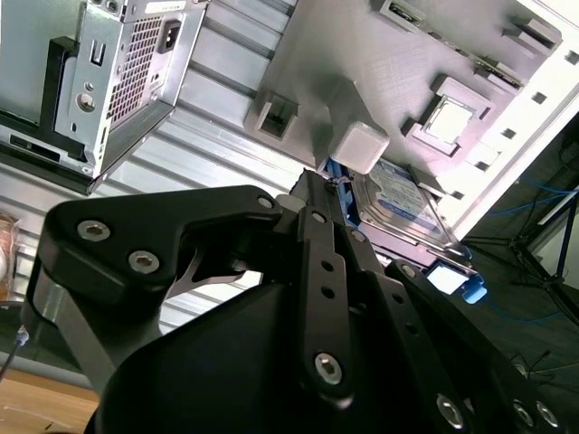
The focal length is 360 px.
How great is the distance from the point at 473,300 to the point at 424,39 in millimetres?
221

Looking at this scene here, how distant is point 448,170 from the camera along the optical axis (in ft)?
1.230

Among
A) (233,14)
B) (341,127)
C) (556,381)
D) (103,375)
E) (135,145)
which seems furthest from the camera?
(556,381)

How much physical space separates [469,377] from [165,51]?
0.976ft

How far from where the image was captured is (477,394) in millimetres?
86

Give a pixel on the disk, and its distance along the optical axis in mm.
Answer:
(405,201), 295 mm

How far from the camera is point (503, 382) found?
0.084 m

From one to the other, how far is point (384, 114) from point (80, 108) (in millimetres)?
261

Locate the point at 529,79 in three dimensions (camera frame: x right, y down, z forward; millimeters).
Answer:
(222, -125, 325)

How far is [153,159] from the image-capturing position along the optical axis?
0.384m

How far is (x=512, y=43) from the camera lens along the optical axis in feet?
1.006

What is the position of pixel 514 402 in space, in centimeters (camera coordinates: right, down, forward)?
(5.1, 4.2, 7.9)

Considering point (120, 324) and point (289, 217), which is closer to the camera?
point (120, 324)

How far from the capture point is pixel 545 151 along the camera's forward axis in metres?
1.196

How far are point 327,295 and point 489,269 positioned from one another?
1601mm

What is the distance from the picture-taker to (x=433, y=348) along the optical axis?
80mm

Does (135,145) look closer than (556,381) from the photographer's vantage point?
Yes

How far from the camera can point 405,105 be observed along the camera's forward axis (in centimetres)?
34.0
